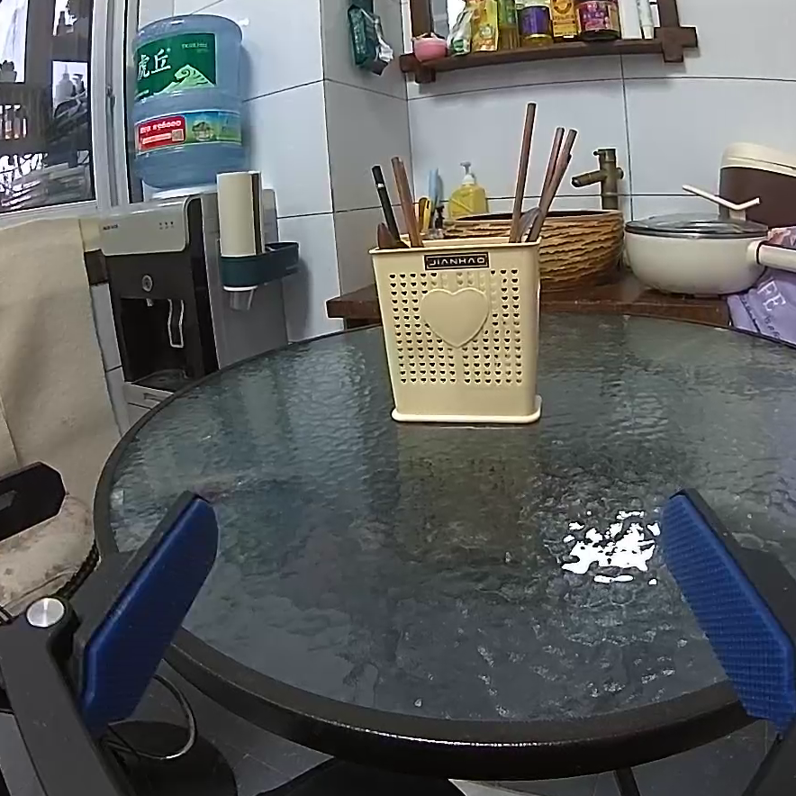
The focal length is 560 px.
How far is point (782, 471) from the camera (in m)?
0.339
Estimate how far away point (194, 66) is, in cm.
99.2
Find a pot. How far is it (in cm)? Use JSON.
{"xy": [673, 254], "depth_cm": 88.4}
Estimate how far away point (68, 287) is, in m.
1.052
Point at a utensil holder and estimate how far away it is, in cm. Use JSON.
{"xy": [459, 303], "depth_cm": 45.9}
